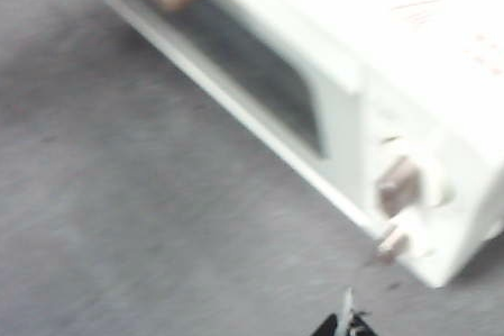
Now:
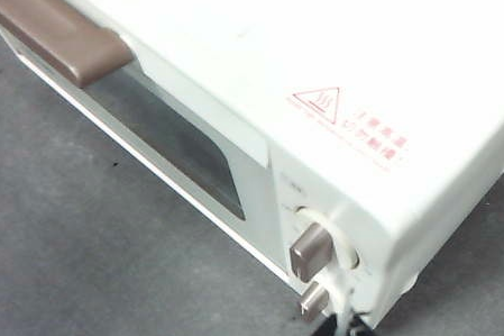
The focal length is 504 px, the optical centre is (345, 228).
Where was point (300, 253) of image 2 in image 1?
[392, 184]
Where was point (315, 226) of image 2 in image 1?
[404, 159]
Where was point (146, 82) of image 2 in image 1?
[235, 8]
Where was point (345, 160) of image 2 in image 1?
[444, 81]
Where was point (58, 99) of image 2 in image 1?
[142, 43]
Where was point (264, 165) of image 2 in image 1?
[352, 93]
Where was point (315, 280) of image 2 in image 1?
[396, 221]
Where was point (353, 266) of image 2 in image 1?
[442, 203]
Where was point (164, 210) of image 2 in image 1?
[243, 153]
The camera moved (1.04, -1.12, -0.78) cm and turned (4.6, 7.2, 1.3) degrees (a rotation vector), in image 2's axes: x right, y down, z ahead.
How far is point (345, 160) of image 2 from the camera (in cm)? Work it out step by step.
Match in image 1: (444, 81)
Lens distortion: small
Without the rotation = (444, 81) rotated by (-4.6, -7.2, -1.3) degrees = (375, 125)
Parallax in y = 125 - 160 = -35 px
Pixels from centre = 125 - 228 = -103 px
Depth = (focal length * move down - pixels from centre * move ahead) / parallax = (504 * (-1.12) - (-103) * (-0.78)) / (-35) = (-564.48 - 80.34) / (-35) = -644.82 / (-35) = 18.4 cm
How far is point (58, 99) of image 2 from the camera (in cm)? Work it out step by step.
Match in image 1: (142, 43)
Lens distortion: small
Without the rotation = (142, 43) rotated by (-4.6, -7.2, -1.3) degrees = (67, 83)
Parallax in y = 83 - 99 = -16 px
Pixels from centre = 83 - 228 = -145 px
Depth = (focal length * move down - pixels from centre * move ahead) / parallax = (504 * (-1.12) - (-145) * (-0.78)) / (-16) = (-564.48 - 113.1) / (-16) = -677.58 / (-16) = 42.3 cm
